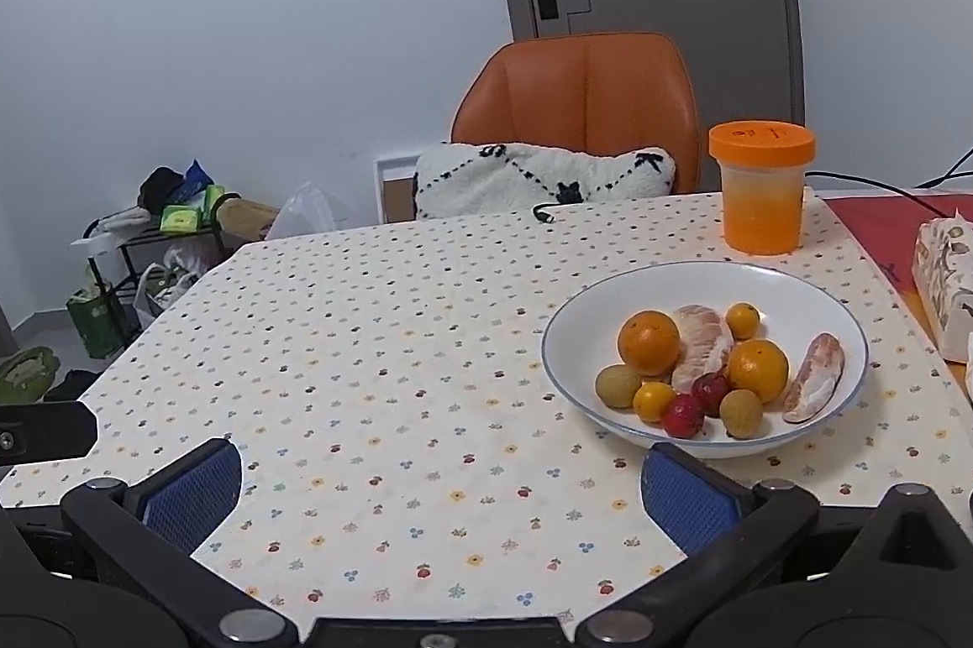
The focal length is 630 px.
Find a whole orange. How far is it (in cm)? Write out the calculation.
Position in the image: (646, 341)
Endpoints: (617, 349), (680, 338)
Span in the image = √((680 - 617)² + (349 - 338)²) = 64 px
Real span ≈ 4.0 cm
Distance = focal length × real span / span in the image = 630 × 4.0 / 64 = 39.4 cm
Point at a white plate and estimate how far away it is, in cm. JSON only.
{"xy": [800, 310], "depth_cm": 37.8}
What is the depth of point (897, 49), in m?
1.005
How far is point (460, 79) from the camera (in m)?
1.813
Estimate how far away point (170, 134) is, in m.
2.026
